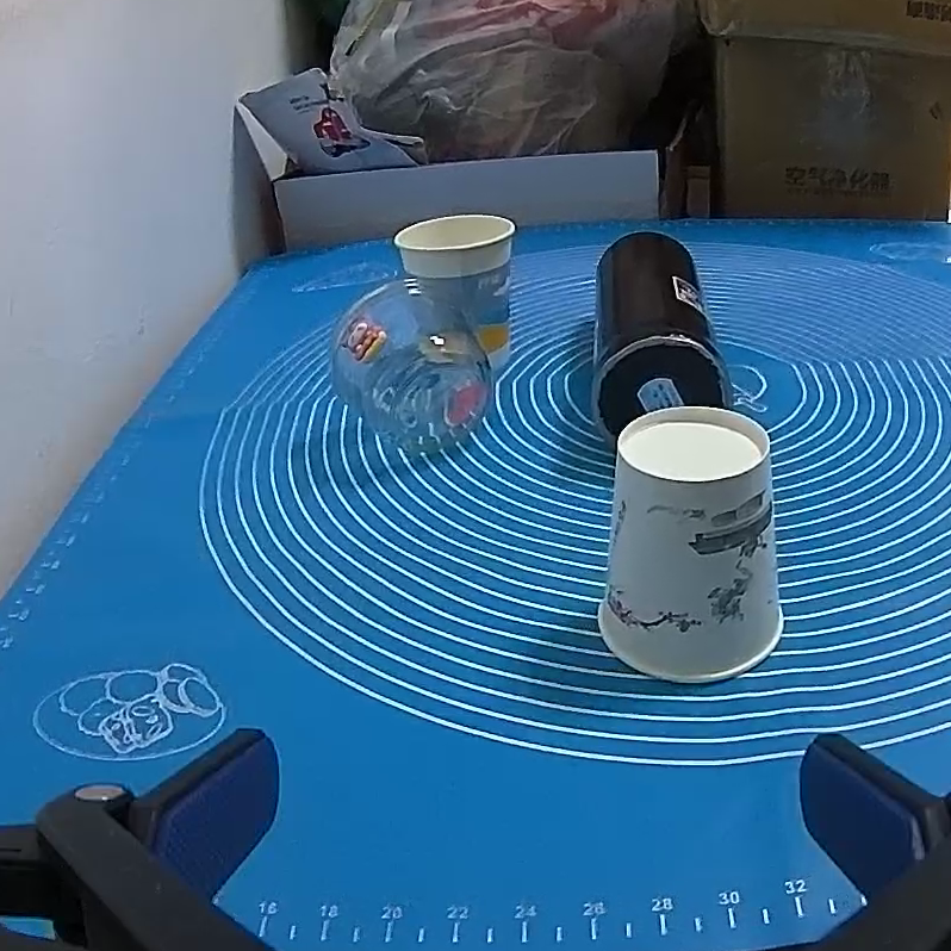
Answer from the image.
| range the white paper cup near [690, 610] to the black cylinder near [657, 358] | 14.9 centimeters |
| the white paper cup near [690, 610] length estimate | 9.6 centimeters |
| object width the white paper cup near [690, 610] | 5.6 centimeters |
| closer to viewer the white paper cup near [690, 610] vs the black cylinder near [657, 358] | the white paper cup |
